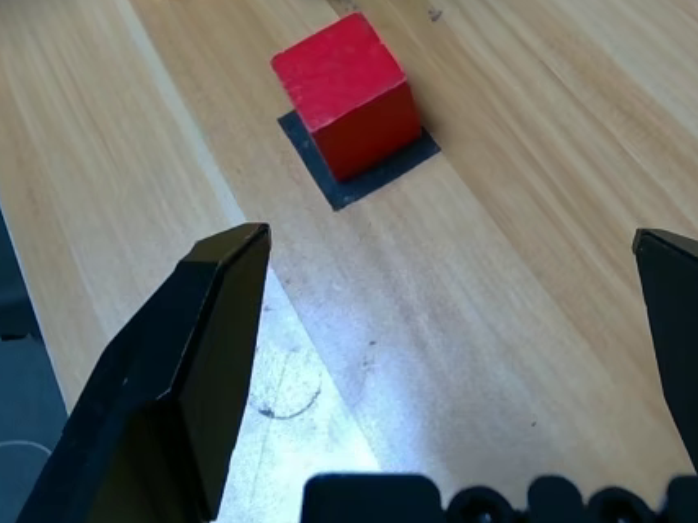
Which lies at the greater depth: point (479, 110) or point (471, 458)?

point (479, 110)

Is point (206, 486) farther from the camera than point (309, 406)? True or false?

false

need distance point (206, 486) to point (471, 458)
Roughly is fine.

13 centimeters

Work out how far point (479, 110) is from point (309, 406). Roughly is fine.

13 centimeters

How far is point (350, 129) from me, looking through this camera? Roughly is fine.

22 centimeters

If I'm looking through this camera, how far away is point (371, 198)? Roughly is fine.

24 centimeters

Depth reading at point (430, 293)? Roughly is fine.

23 centimeters

